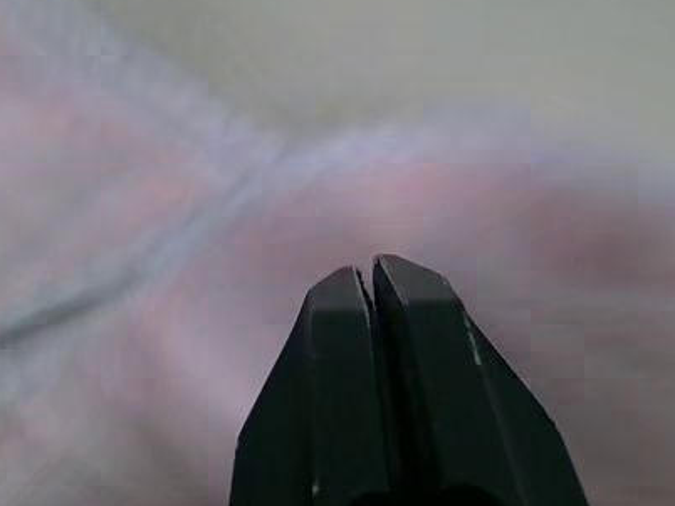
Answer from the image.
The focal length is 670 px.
* **the point at column 507, row 449 vs the point at column 251, row 113 nearer:** point at column 507, row 449
* **the point at column 558, row 479 depth (from camera) (mm):** 61
* **lens-to-point at column 316, row 392 distance (mm):** 66
* **depth to the point at column 78, row 242 (mm):** 149
* **depth reading for the point at column 462, row 352 (mm):** 70
* **depth to the point at column 363, row 353 (mm):** 71
* **distance the point at column 462, row 352 to the point at column 316, row 392 (mm):** 16
